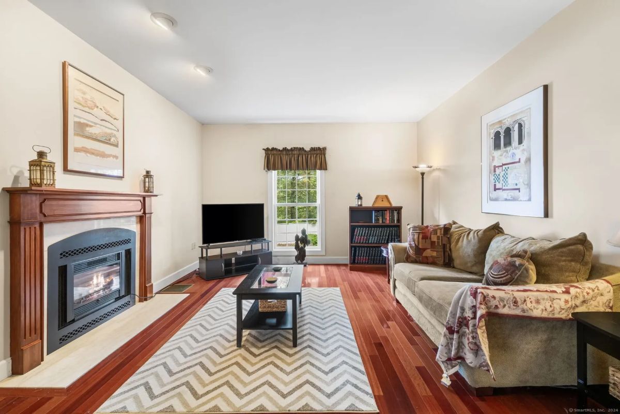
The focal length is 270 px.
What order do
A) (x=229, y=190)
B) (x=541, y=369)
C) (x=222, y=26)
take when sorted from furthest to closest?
(x=229, y=190)
(x=222, y=26)
(x=541, y=369)

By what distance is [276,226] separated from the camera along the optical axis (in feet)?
17.7

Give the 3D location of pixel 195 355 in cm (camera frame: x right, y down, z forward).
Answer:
(-92, 119, 221)

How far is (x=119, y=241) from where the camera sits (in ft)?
9.87

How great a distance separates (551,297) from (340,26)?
246cm

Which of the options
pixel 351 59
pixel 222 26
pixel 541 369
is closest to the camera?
pixel 541 369

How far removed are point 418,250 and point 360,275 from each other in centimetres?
152

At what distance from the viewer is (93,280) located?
2.68 meters

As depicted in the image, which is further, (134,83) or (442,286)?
(134,83)

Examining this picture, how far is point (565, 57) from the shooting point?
2.14 meters

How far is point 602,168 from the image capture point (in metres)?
1.89

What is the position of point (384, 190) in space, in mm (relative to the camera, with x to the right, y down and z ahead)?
(1435, -323, 5273)

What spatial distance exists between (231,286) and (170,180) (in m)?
1.84

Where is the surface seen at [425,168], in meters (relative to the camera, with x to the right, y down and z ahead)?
(1.95, -0.64, 4.63)

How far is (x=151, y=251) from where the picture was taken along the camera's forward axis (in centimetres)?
355

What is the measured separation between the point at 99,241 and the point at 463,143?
436cm

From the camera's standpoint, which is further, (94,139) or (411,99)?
(411,99)

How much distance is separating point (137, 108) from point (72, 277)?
2.06 meters

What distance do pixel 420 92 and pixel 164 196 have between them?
3.91m

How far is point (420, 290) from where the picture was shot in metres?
2.44

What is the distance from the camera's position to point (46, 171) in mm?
2066

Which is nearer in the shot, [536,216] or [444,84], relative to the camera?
[536,216]

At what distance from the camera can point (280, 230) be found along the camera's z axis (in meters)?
5.43
